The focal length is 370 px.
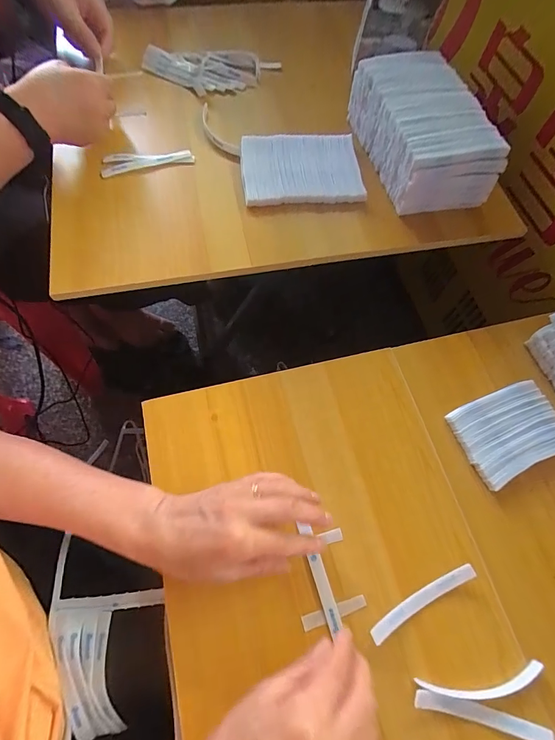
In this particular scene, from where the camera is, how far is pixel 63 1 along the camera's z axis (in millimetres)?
505

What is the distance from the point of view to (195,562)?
29.3 centimetres

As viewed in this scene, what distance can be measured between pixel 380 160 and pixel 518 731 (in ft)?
2.015

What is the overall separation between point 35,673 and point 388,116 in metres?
0.671

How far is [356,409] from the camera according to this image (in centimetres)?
42.4

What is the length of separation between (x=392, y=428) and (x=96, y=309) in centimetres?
71.4

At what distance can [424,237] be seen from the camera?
47.9cm

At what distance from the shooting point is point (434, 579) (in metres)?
0.350

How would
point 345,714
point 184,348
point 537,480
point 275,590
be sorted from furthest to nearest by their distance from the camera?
point 184,348, point 537,480, point 275,590, point 345,714

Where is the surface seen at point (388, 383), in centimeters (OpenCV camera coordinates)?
(13.0, 1.6, 43.3)

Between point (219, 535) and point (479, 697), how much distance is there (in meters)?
0.260

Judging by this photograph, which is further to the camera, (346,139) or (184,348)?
(184,348)

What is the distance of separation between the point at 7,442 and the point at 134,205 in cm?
35.3

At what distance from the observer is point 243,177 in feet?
1.652

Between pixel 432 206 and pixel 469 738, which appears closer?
pixel 469 738

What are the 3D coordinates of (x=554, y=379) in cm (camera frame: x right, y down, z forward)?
(33.1, 1.1, 44.2)

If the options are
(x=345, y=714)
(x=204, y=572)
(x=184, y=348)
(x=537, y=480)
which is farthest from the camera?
(x=184, y=348)

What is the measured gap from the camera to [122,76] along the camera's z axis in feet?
1.951

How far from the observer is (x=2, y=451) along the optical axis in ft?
1.043

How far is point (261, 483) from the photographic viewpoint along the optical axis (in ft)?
1.076

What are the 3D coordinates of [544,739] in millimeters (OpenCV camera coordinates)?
(215, 297, 297)

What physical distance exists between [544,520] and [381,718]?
247 mm

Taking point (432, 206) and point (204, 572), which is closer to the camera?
point (204, 572)
